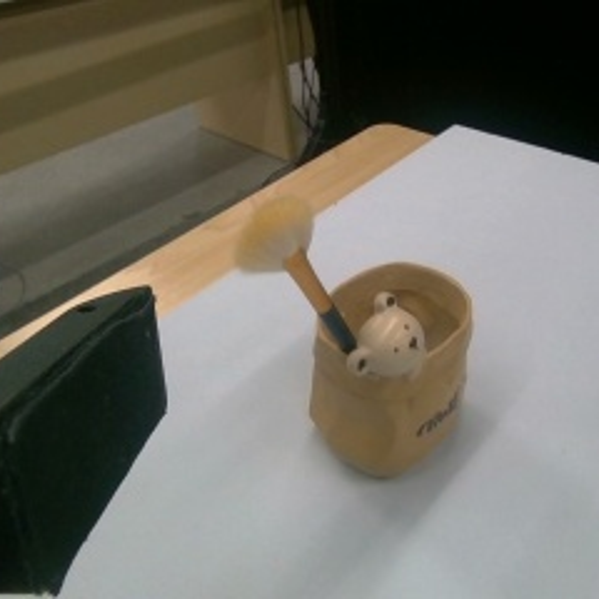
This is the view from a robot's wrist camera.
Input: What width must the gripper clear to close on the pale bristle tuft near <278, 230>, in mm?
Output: 23mm
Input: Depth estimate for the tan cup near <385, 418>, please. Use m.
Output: 0.246m
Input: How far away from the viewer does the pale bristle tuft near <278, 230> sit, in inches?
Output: 6.8in
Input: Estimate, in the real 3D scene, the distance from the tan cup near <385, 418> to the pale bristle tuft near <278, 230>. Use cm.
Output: 11.0cm
